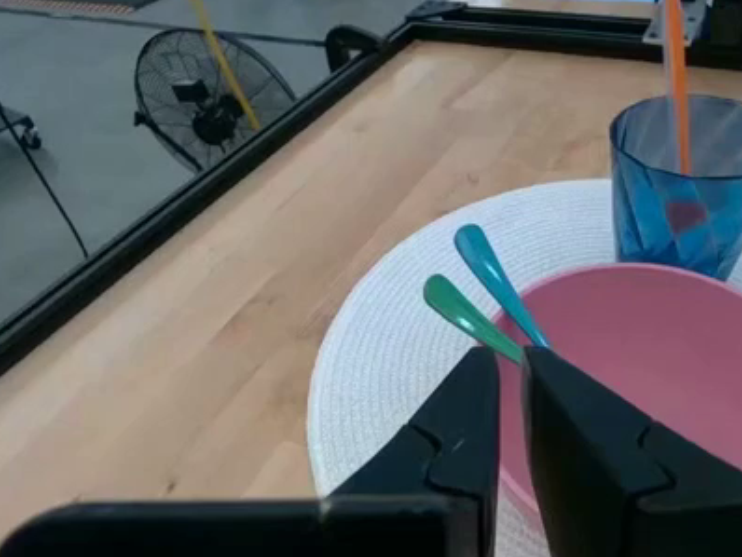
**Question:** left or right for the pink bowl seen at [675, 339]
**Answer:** Right for the pink bowl seen at [675, 339].

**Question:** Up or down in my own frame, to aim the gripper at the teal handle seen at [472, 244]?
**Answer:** You'd move down.

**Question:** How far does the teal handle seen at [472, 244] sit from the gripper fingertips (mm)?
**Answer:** About 179 mm straight-line.

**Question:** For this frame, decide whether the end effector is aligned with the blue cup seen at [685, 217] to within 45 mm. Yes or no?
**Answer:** no

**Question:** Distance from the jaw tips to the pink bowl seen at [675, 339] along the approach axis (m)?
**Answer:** About 0.172 m, forward only.

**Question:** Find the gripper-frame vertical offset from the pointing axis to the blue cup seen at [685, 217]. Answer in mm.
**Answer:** Move the gripper 27 mm down.

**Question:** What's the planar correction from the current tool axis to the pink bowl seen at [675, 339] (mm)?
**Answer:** It's 103 mm right and 83 mm down.

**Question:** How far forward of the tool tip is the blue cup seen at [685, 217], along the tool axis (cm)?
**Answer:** 19.7 cm more.

